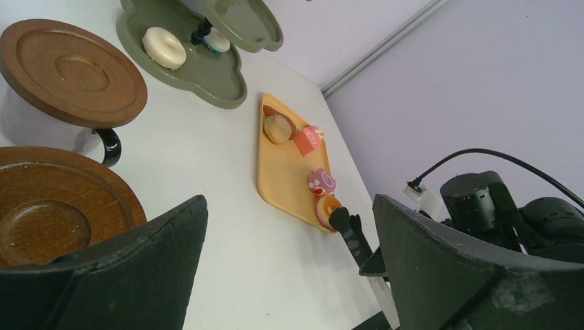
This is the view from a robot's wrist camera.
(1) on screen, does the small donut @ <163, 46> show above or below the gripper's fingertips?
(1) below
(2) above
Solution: 2
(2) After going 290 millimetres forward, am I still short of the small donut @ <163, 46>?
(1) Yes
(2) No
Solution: 1
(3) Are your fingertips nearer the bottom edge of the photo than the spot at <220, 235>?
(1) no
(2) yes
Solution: 1
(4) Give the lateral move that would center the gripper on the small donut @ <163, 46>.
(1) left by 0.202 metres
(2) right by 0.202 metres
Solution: 1
